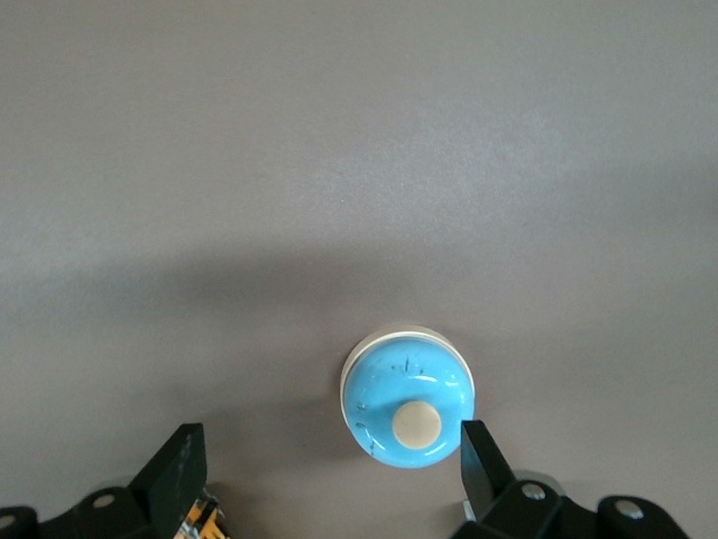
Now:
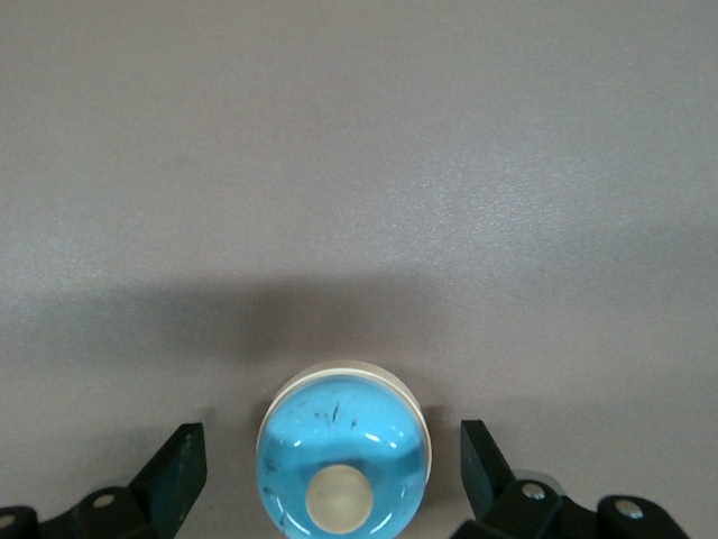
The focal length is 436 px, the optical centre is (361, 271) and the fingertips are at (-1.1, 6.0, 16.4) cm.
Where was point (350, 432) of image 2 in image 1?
[419, 377]
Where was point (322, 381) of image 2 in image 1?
[389, 342]
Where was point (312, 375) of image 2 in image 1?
[380, 338]
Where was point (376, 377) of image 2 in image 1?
[428, 336]
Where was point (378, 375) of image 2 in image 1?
[429, 335]
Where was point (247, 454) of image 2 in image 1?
[332, 401]
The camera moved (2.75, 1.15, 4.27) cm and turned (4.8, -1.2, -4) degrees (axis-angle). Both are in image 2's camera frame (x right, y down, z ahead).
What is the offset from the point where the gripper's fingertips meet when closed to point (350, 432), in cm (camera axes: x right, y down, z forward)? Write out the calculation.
In image 1: (419, 377)
Lens distortion: small
Without the rotation = (419, 377) rotated by (-4.8, 1.2, 4) degrees = (421, 421)
Parallax in x = 421 - 350 = 71 px
Pixels from centre = 421 - 361 = 60 px
Depth = (focal length · move right - pixels from centre · move ahead) / parallax = (436 · 2.75 - 60 · 4.27) / 71 = (1199 - 256.2) / 71 = 942.8 / 71 = 13.3 cm
Right of the camera = (x - centre x) · depth / focal length = (350 - 361) · 13.3 / 436 = -0.3 cm
Down from the camera = (y - centre y) · depth / focal length = (432 - 271) · 13.3 / 436 = 4.9 cm
From the fingertips = (right, down, depth) - fingertips = (-0.3, 4.9, 13.3) - (-1.1, 6.0, 16.4) = (0.8, -1.1, -3.1) cm
Between the fingers? maybe
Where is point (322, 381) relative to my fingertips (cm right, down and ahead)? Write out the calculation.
In image 1: (389, 342)
Lens distortion: small
Without the rotation = (389, 342) rotated by (-4.8, 1.2, 4) degrees = (392, 382)
Parallax in x = 392 - 322 = 70 px
Pixels from centre = 392 - 361 = 31 px
Depth = (focal length · move right - pixels from centre · move ahead) / parallax = (436 · 2.75 - 31 · 4.27) / 70 = (1199 - 132.37) / 70 = 1066.63 / 70 = 15.2 cm
Right of the camera = (x - centre x) · depth / focal length = (322 - 361) · 15.2 / 436 = -1.4 cm
Down from the camera = (y - centre y) · depth / focal length = (381 - 271) · 15.2 / 436 = 3.8 cm
From the fingertips = (right, down, depth) - fingertips = (-1.4, 3.8, 15.2) - (-1.1, 6.0, 16.4) = (-0.3, -2.2, -1.2) cm
Between the fingers? no
